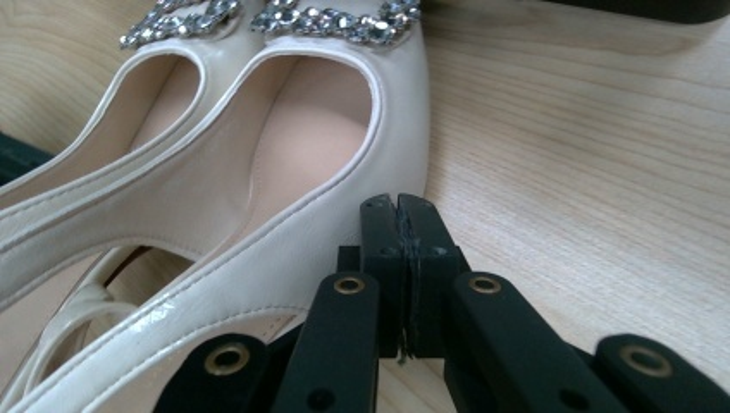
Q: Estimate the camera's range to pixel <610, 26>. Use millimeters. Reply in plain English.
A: Measured from the camera, pixel <610, 26> is 134 millimeters away.
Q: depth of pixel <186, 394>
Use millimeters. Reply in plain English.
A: The camera is separated from pixel <186, 394> by 49 millimeters.
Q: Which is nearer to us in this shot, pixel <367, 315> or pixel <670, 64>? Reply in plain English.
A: For pixel <367, 315> versus pixel <670, 64>, closer to the camera is pixel <367, 315>.
